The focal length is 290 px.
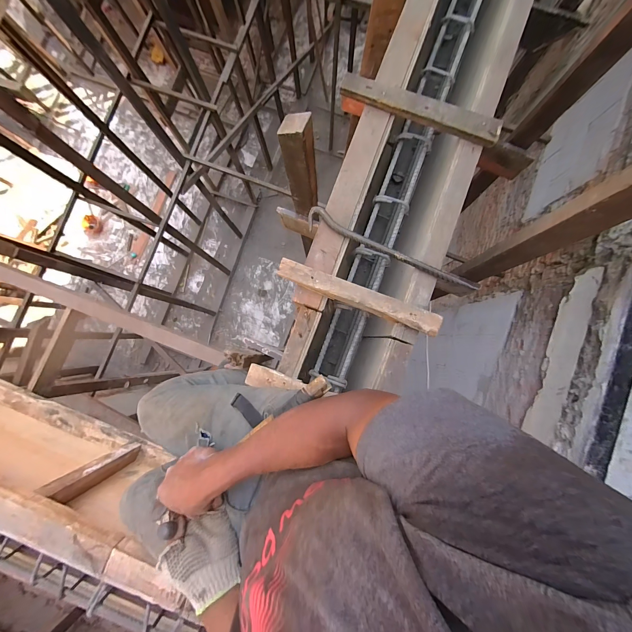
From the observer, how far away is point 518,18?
0.624 metres

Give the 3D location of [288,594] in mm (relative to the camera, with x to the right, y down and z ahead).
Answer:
(-20, 207, 213)

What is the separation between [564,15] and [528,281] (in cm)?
119.9

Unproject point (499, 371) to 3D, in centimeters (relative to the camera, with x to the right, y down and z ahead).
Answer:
(109.0, 32.7, 169.9)

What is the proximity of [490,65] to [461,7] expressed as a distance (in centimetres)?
67.4

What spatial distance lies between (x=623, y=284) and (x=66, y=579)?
6.264 ft

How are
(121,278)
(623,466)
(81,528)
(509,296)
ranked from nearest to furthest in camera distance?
(81,528)
(623,466)
(509,296)
(121,278)

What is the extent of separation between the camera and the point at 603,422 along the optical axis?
97.2 cm

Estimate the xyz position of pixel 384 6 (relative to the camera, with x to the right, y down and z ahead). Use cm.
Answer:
(20.6, -92.3, 85.6)

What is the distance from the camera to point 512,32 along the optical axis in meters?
0.624

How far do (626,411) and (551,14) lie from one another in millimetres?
1466

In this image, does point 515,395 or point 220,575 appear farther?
point 515,395

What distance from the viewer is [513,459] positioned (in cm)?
16.3

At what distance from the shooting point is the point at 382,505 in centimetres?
19.7

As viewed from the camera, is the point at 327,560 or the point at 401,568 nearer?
the point at 401,568

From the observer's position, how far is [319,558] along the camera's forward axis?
0.205 metres

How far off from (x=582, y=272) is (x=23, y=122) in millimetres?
2555

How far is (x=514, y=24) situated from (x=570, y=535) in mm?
945

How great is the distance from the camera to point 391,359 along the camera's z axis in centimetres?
59.3

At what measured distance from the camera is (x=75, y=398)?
6.577ft

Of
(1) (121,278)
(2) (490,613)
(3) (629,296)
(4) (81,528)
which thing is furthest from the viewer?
(1) (121,278)

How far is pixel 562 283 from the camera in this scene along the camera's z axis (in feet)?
4.820

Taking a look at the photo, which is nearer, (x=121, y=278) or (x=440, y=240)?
(x=440, y=240)
